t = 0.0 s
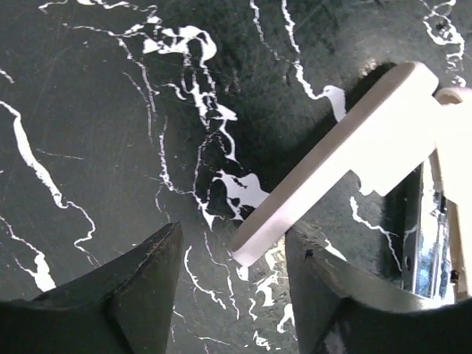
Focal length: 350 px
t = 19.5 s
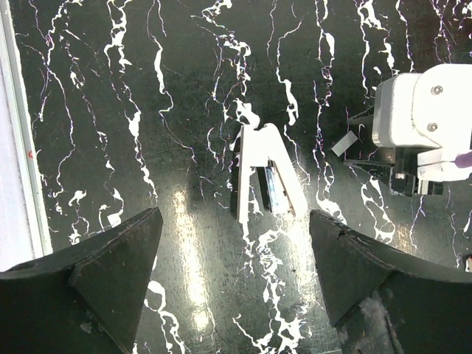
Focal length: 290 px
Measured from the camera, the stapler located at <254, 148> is 301 mm away.
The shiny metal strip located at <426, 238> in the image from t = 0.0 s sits 143 mm from the camera.
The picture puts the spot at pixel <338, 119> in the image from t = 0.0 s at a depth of 152 mm.
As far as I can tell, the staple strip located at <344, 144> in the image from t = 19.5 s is 332 mm from the camera.
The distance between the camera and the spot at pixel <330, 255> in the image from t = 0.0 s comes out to 107 mm.
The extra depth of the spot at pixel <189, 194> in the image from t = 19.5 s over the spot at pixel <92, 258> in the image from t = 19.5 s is 242 mm.
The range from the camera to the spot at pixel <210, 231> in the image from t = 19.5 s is 329 mm.
